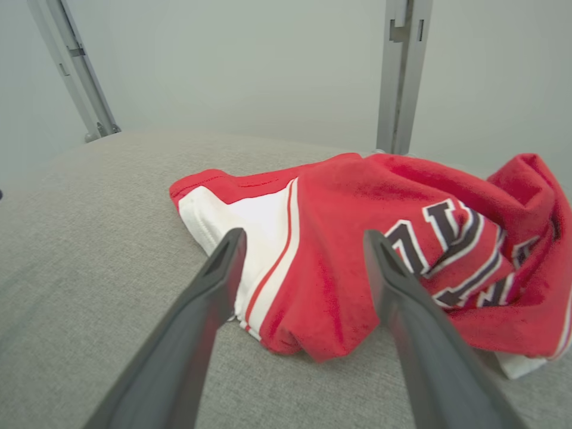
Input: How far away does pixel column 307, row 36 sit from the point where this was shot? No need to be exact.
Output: Roughly 0.62 m from the viewpoint.
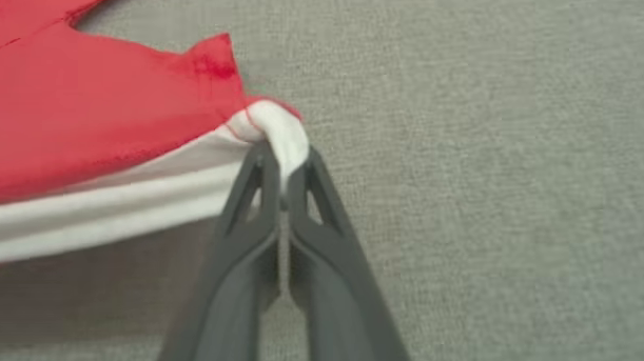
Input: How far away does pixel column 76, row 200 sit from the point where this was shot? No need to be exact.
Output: Roughly 0.12 m from the viewpoint.
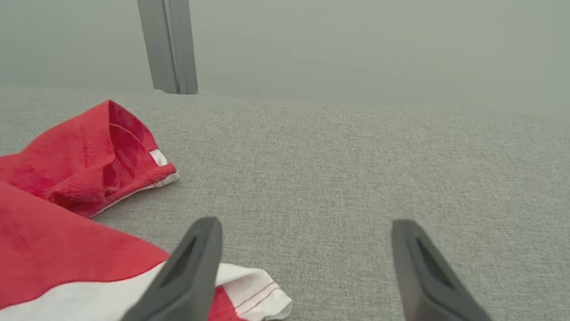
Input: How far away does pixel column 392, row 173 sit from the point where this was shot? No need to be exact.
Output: Roughly 0.30 m from the viewpoint.
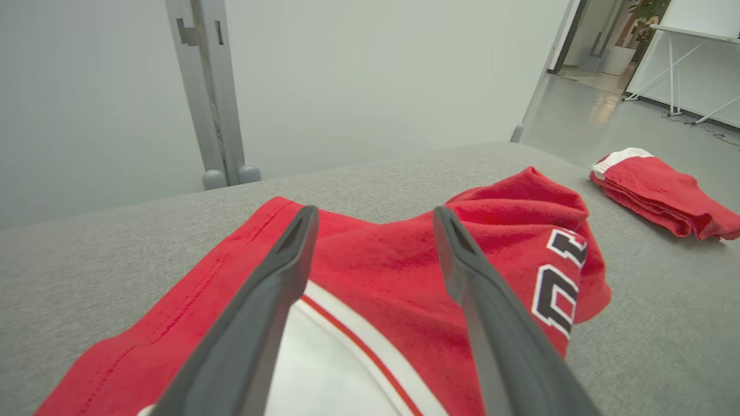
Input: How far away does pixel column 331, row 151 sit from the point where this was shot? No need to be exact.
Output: Roughly 0.68 m from the viewpoint.
